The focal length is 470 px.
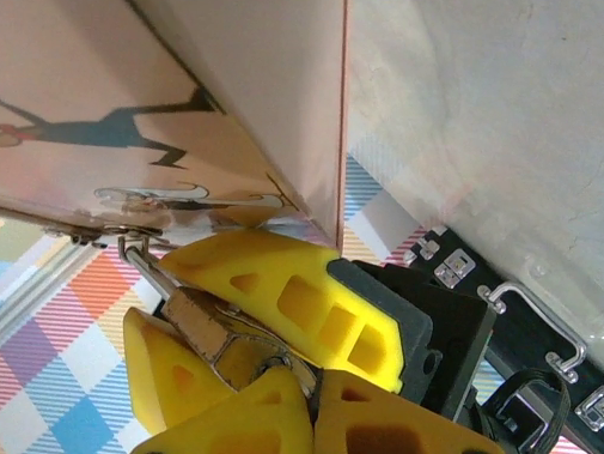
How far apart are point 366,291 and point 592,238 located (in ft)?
0.772

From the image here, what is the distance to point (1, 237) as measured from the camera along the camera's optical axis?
0.752 m

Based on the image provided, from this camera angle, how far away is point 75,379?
0.811m

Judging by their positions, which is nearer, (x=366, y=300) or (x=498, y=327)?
(x=366, y=300)

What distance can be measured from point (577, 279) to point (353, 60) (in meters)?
0.251

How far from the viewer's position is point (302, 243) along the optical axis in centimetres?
11.7

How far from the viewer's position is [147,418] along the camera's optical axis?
0.112 m

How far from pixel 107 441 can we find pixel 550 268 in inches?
28.96

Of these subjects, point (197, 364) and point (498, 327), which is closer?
point (197, 364)

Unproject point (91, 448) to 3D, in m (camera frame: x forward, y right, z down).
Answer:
(0.782, -0.351, 0.370)

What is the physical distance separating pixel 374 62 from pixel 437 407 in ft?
0.954

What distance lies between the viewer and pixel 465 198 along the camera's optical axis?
0.432 meters

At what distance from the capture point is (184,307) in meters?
0.103

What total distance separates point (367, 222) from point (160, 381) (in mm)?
690

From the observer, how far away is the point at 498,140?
0.965 feet

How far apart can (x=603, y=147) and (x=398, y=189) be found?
0.419 metres

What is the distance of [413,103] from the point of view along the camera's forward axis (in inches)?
14.28

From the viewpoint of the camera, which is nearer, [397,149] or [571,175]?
[571,175]

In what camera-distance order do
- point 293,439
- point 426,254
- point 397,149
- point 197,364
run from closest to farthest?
point 293,439 → point 197,364 → point 397,149 → point 426,254

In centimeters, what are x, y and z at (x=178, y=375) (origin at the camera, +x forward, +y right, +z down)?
(10.4, -2.7, 3.3)

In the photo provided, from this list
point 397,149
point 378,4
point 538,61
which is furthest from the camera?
point 397,149

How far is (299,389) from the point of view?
82mm

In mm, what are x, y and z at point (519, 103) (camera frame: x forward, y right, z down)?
(245, 115, -65)
